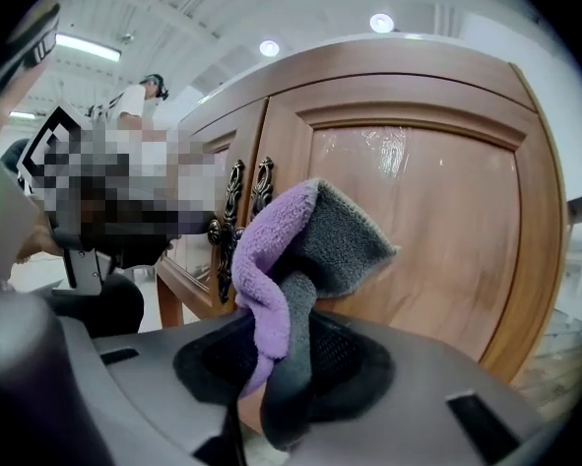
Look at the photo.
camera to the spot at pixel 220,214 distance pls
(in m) Close to 0.148 m.
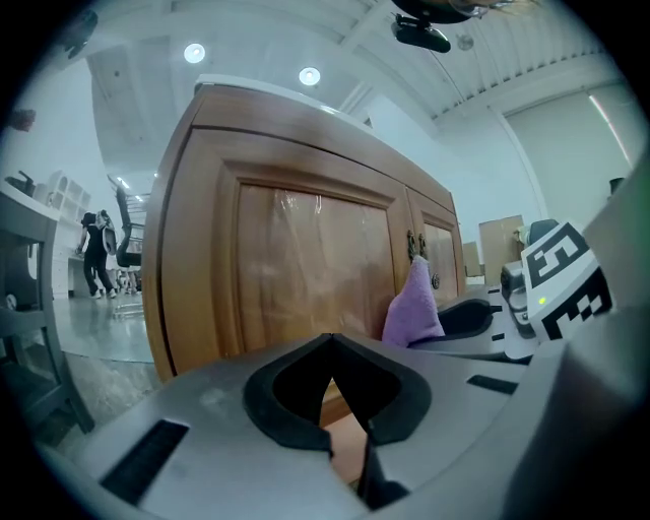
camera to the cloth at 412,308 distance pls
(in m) Close to 0.138 m.
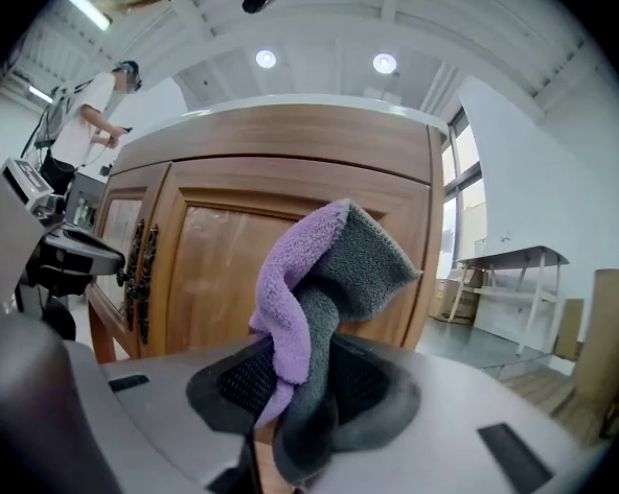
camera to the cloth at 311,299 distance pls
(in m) Close to 0.091 m.
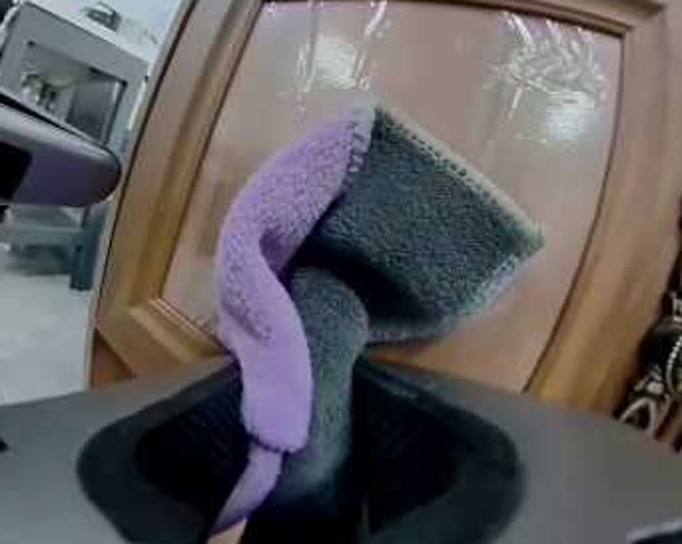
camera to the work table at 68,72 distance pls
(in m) Close to 0.538 m.
